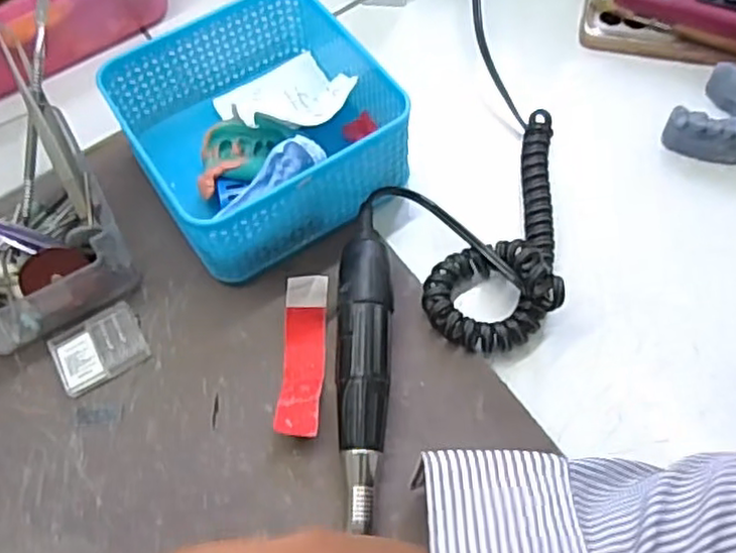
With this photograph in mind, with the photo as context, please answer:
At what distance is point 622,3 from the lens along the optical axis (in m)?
0.43

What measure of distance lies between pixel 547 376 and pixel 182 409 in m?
0.18

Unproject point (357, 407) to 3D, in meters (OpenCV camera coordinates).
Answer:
(-0.005, 0.060, 0.315)

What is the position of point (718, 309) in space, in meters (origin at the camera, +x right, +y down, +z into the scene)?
(0.180, 0.017, 0.350)

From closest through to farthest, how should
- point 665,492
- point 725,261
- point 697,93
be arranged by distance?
point 665,492 < point 725,261 < point 697,93

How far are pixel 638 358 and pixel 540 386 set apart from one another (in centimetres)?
5.2

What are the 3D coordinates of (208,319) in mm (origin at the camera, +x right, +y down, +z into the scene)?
(-85, 23, 362)

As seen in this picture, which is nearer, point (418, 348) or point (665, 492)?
point (665, 492)

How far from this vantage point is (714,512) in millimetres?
248

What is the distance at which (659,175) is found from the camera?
391mm

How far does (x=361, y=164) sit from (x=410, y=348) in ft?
0.32

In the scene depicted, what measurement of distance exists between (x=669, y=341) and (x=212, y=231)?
0.768 ft

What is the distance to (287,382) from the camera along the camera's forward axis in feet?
1.11

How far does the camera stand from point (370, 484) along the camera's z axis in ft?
1.00

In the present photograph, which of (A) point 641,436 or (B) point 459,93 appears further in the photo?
(B) point 459,93

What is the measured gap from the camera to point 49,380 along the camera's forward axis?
1.145 feet

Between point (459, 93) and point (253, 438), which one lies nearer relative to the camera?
point (253, 438)

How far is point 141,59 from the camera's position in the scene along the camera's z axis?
0.38 m

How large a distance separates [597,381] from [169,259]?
23.7 centimetres

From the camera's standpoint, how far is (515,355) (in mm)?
348

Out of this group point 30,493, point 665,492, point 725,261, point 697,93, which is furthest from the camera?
point 697,93

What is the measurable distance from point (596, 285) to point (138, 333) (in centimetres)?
24.4

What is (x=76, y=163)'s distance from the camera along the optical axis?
360 millimetres
